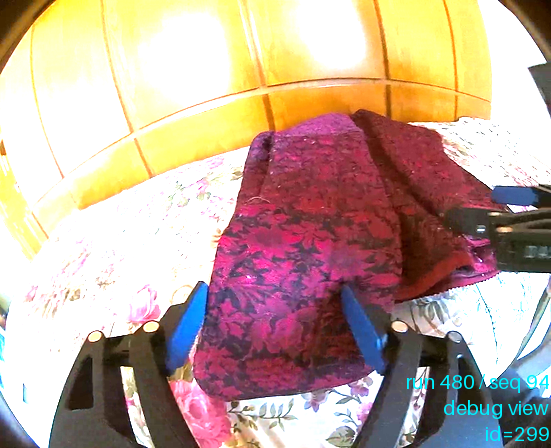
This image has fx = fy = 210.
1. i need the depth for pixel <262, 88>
490 mm
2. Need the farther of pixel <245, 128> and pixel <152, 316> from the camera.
pixel <245, 128>
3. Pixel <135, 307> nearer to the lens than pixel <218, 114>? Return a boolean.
true
